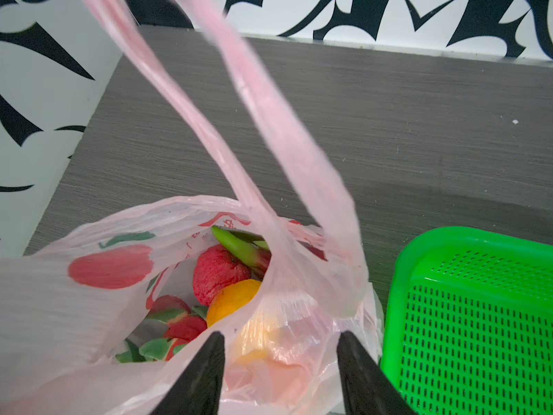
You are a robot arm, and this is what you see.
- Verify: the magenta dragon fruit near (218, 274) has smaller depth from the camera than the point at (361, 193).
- yes
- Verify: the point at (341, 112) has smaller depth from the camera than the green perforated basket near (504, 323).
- no
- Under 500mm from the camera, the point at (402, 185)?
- yes
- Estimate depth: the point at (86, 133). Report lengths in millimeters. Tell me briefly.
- The distance from the camera to the point at (86, 133) is 454mm.
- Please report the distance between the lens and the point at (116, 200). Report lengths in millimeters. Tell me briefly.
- The point at (116, 200) sits 398mm from the camera.
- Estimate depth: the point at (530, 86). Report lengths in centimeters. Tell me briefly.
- The point at (530, 86) appears at a camera distance of 34.4cm.
